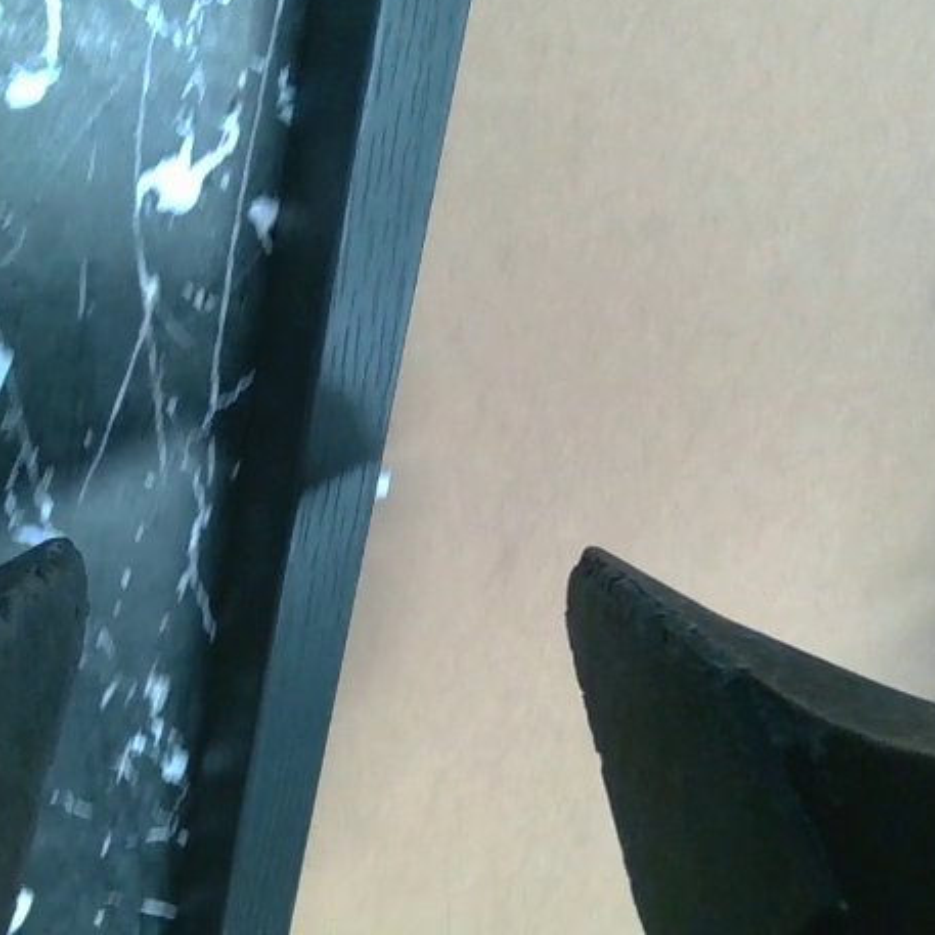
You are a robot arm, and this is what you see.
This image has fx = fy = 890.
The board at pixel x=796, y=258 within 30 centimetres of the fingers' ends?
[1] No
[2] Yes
[2]

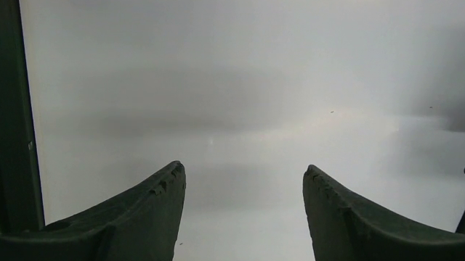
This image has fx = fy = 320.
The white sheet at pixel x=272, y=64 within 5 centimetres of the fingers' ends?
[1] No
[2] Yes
[1]

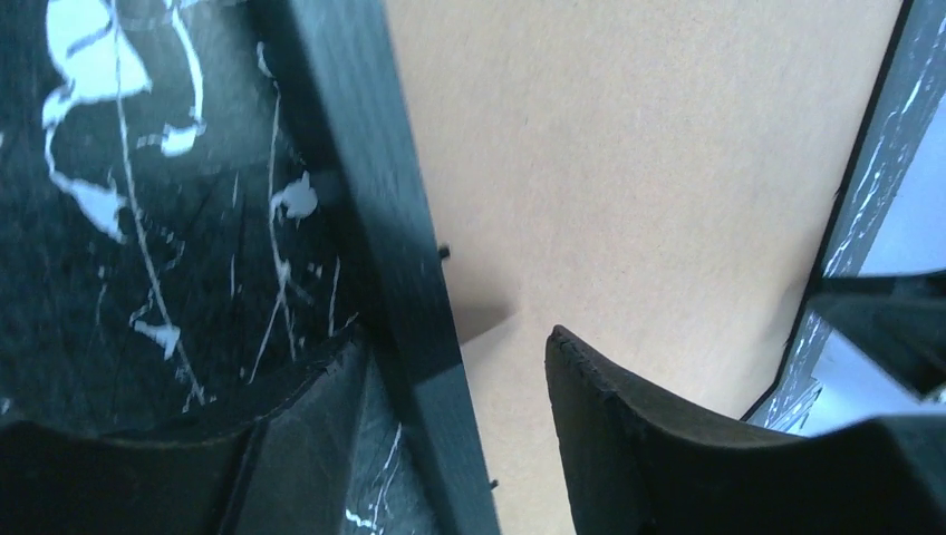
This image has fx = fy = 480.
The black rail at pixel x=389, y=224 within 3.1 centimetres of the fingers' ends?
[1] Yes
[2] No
[2]

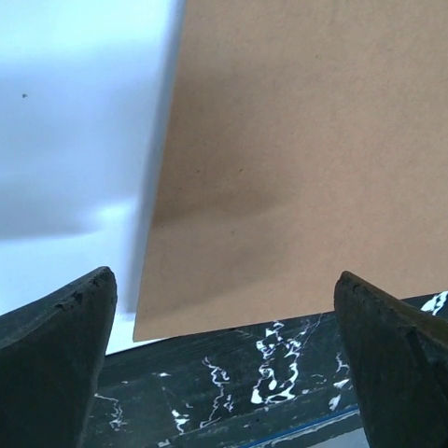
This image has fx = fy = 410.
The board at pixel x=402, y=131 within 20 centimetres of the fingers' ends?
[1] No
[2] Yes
[2]

